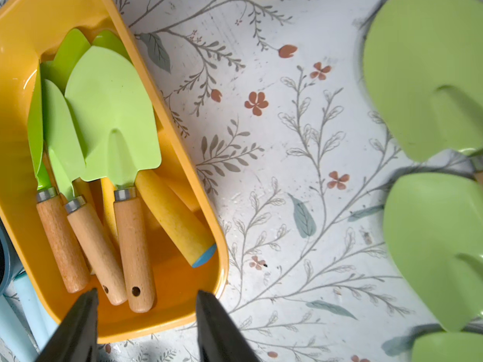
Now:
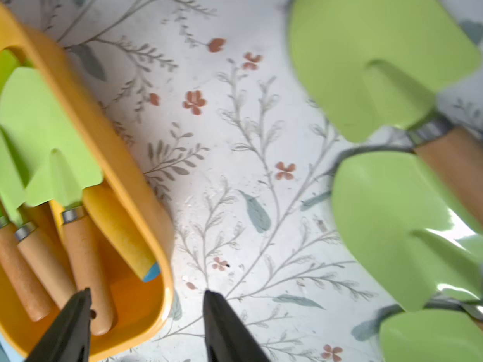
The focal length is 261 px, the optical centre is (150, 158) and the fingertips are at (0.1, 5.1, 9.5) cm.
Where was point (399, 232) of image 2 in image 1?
[446, 253]
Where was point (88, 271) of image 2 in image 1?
[135, 250]
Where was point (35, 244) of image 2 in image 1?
[84, 217]
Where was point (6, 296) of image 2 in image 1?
[47, 264]
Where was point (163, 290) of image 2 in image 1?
[218, 274]
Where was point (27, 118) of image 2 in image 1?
[95, 95]
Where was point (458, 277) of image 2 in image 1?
out of view
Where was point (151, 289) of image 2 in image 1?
[196, 275]
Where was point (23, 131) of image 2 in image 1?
[87, 108]
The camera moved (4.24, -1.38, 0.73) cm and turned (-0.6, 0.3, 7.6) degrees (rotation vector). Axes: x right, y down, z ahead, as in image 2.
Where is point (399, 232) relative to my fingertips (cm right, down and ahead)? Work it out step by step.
In image 1: (446, 253)
Lens distortion: small
Corrected for the turn = (446, 253) rotated by (0.6, -0.3, -7.6) degrees = (452, 210)
Parallax in x = 452 − 399 = 53 px
Pixels from centre = 452 − 150 = 302 px
Depth = (focal length × move right − pixels from centre × move ahead) / parallax = (261 × 4.24 − 302 × 0.73) / 53 = (1106.64 − 220.46) / 53 = 886.18 / 53 = 16.7 cm
Right of the camera ≈ 16.0 cm
Down from the camera ≈ 4.4 cm
Offset = (right, down, depth) − fingertips = (16.0, 4.4, 16.7) − (0.1, 5.1, 9.5) = (15.9, -0.7, 7.2) cm
Between the fingers? no
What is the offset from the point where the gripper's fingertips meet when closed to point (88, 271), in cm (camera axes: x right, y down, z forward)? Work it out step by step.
In image 1: (135, 250)
Lens distortion: small
Corrected for the turn = (135, 250) rotated by (0.6, -0.3, -7.6) degrees = (146, 248)
Parallax in x = 146 − 88 = 58 px
Pixels from centre = 146 − 150 = -4 px
Depth = (focal length × move right − pixels from centre × move ahead) / parallax = (261 × 4.24 − (-4) × 0.73) / 58 = (1106.64 − (-2.92)) / 58 = 1109.56 / 58 = 19.1 cm
Right of the camera ≈ -4.5 cm
Down from the camera ≈ 7.7 cm
Offset = (right, down, depth) − fingertips = (-4.5, 7.7, 19.1) − (0.1, 5.1, 9.5) = (-4.6, 2.6, 9.6) cm
Between the fingers? no
